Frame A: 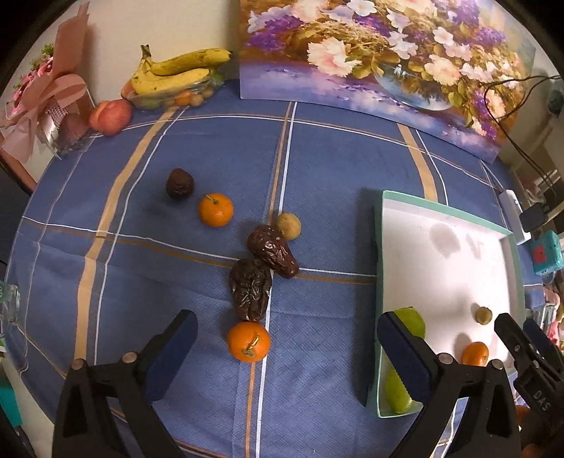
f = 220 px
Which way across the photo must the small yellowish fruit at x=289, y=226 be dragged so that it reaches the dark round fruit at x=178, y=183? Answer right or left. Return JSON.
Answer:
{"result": "left"}
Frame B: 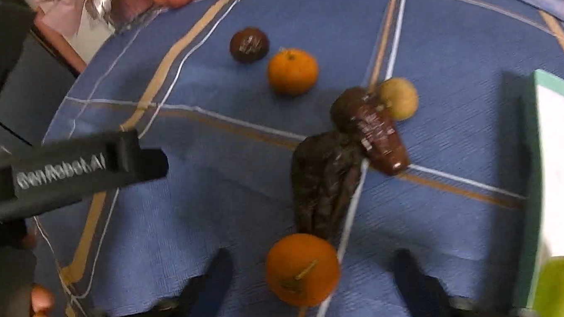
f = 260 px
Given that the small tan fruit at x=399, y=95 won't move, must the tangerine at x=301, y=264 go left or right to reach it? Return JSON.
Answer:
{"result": "right"}
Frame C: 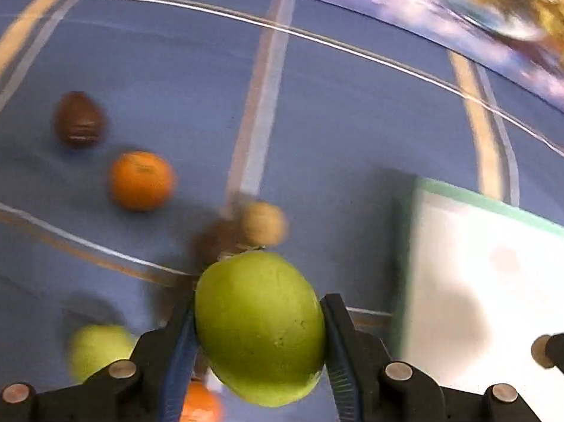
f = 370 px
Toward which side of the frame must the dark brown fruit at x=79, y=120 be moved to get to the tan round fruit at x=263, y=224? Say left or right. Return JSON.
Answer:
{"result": "right"}
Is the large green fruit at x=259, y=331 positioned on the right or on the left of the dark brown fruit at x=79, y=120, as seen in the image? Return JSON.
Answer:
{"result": "right"}
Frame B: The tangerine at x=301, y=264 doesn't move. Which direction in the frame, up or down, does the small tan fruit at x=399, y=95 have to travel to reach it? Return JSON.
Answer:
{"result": "down"}
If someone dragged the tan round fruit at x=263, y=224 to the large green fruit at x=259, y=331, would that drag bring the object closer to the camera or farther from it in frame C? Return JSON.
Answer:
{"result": "closer"}
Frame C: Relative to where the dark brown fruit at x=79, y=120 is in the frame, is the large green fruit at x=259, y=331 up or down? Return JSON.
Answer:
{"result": "down"}
